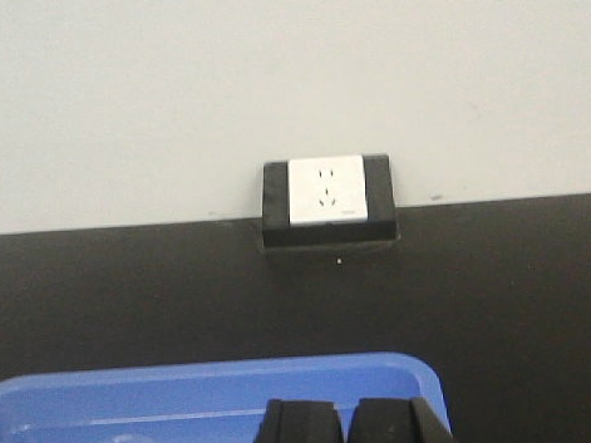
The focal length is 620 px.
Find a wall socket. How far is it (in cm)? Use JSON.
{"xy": [326, 185], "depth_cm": 70.8}
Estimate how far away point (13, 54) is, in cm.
67.8
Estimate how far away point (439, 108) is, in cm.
71.5
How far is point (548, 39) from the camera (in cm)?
67.8
